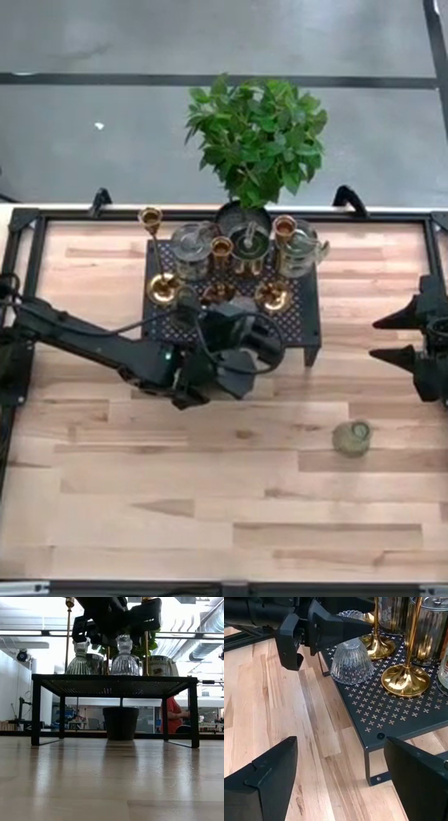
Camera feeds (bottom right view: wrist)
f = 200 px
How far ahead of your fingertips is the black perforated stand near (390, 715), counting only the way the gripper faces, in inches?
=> Approx. 5.8 in.
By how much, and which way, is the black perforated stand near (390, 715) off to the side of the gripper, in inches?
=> Right 2.9 in.
